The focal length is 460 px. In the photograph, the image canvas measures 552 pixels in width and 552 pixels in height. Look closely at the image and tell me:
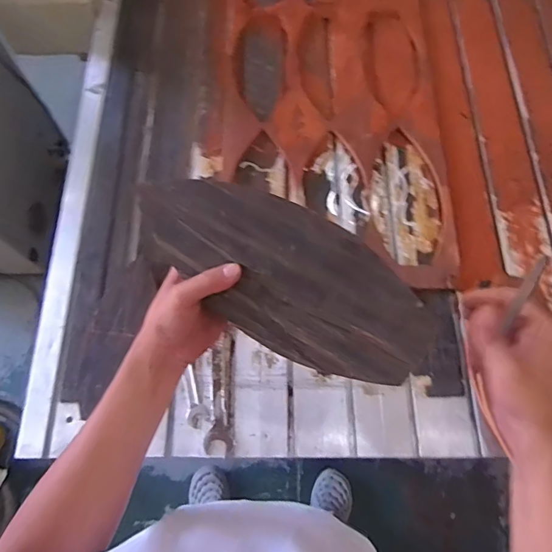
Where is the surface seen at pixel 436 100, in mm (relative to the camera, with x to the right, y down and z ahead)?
(348, -383, 1002)

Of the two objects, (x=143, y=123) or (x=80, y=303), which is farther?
(x=143, y=123)

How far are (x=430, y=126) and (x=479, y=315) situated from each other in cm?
71.8

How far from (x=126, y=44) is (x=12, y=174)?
0.693m

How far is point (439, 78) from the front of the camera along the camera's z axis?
1.020m

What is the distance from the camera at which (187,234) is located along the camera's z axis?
43.0 centimetres

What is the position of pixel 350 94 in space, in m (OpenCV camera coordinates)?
(0.162, -0.395, 1.003)

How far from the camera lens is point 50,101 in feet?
4.702

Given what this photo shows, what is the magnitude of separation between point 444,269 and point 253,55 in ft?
2.149

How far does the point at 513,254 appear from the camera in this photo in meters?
0.872

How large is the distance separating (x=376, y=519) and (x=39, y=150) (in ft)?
5.455

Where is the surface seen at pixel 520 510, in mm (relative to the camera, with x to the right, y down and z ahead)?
(202, 194, 380)

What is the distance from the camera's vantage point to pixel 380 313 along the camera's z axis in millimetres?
396

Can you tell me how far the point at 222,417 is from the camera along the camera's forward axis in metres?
0.765

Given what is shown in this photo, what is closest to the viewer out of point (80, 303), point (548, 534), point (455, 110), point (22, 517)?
point (548, 534)

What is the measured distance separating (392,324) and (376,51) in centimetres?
86.4

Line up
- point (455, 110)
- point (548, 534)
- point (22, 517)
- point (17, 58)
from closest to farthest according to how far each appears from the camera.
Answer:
point (548, 534), point (22, 517), point (455, 110), point (17, 58)

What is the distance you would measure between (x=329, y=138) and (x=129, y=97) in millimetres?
460

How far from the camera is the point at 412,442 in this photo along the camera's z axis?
2.456ft

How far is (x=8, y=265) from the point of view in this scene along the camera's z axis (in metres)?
1.588

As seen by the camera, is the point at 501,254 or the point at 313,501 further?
the point at 313,501

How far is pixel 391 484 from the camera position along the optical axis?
147.1 centimetres

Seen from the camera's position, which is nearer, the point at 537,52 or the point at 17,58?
the point at 537,52
